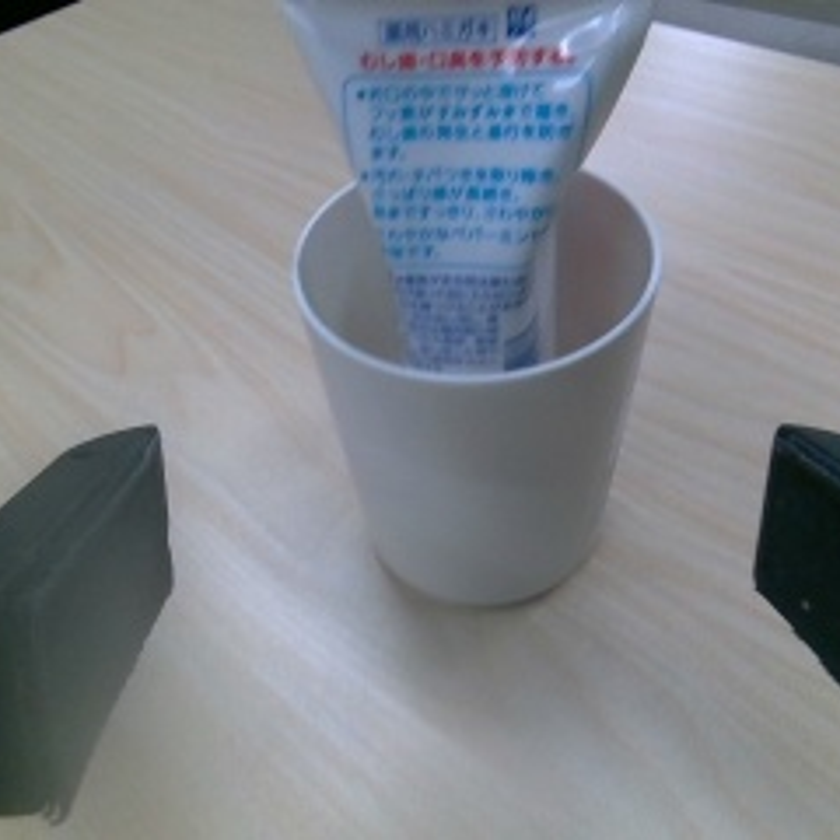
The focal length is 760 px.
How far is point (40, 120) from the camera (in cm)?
44.1
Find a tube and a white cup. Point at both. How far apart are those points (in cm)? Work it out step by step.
Tube: at (467, 159), depth: about 13.1 cm
White cup: at (477, 421), depth: about 14.3 cm
Offset in the image plane: about 4.5 cm
Depth offset = 14.3 - 13.1 = 1.2 cm
Straight-line distance = sqrt(offset in the image plane^2 + depth offset^2) = sqrt(4.5^2 + 1.2^2) = 4.7 cm
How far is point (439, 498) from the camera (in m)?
0.169
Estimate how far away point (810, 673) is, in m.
0.189
